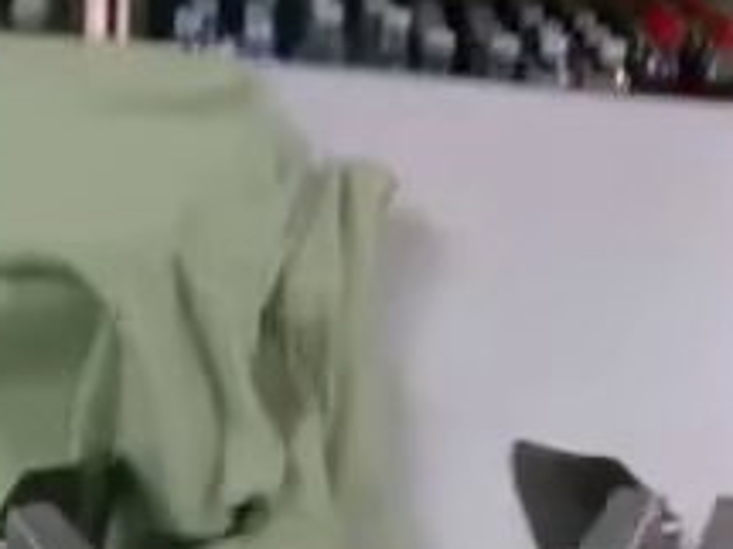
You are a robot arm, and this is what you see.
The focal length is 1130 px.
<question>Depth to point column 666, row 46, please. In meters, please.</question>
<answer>1.447 m</answer>
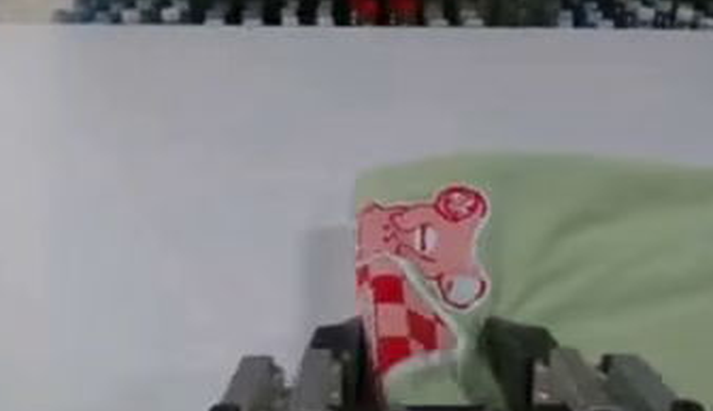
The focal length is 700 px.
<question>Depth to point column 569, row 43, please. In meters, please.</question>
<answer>0.534 m</answer>
